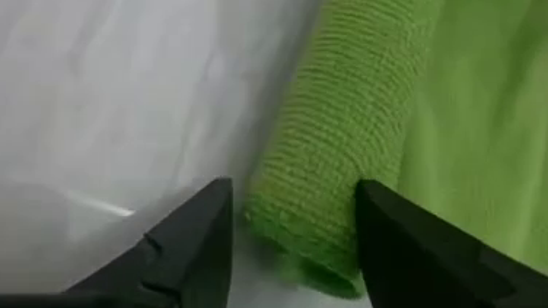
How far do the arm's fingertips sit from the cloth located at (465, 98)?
Approximately 8.9 cm.
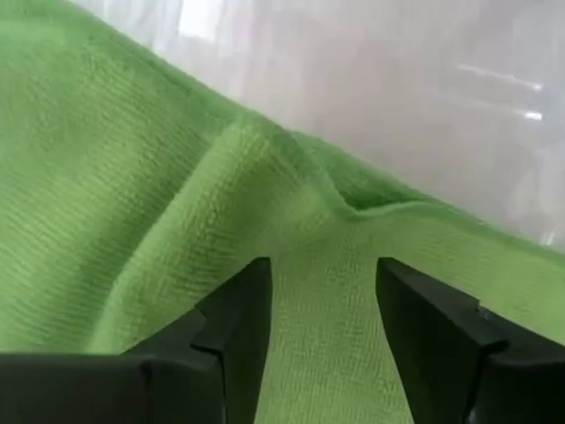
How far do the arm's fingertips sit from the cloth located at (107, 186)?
Approximately 7.8 cm.
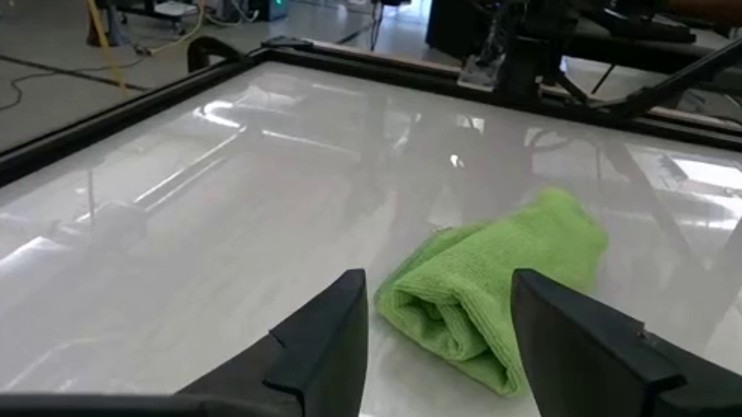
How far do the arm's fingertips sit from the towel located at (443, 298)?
Approximately 14.6 cm.
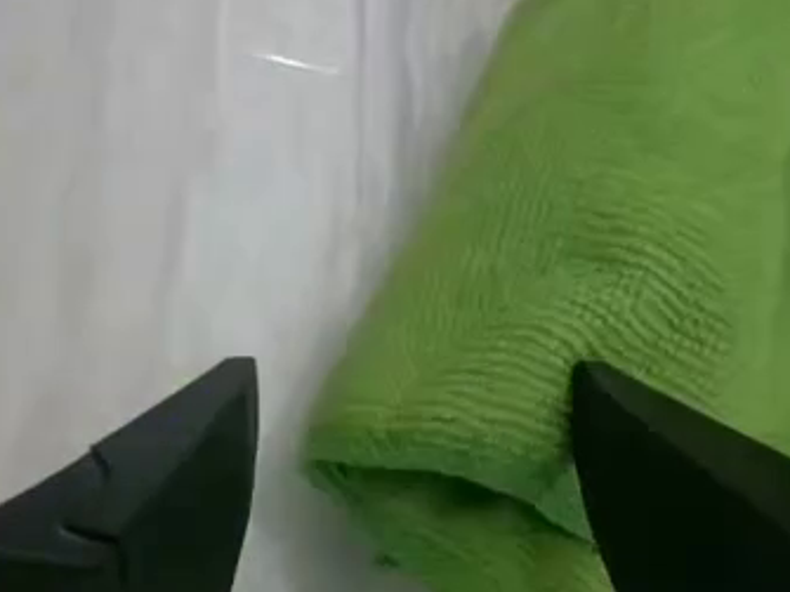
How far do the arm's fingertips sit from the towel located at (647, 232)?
Approximately 4.4 cm.
